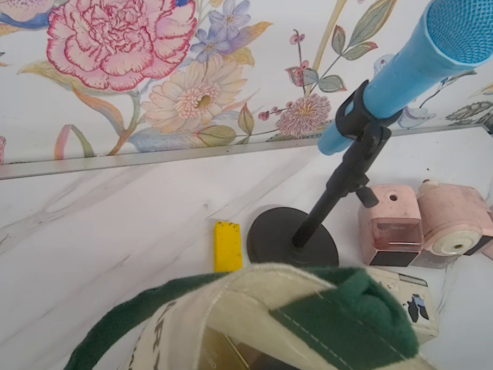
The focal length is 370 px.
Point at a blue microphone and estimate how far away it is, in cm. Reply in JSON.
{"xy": [468, 22], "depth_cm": 21.4}
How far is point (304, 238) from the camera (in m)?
0.42
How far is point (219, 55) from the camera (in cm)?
43.5
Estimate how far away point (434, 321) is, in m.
0.37
